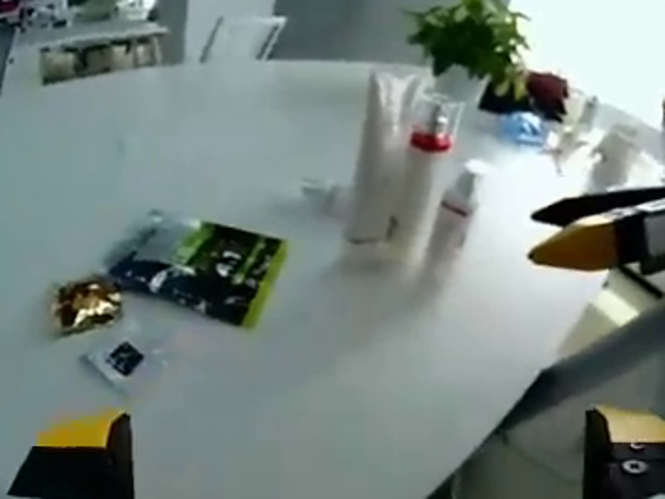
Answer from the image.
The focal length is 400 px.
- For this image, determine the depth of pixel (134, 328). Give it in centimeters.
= 27.4
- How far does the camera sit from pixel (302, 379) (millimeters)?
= 266
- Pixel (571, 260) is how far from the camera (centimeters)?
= 18.4
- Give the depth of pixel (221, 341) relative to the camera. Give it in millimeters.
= 281
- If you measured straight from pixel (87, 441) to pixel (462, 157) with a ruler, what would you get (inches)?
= 28.6
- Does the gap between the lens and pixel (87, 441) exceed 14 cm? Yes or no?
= no
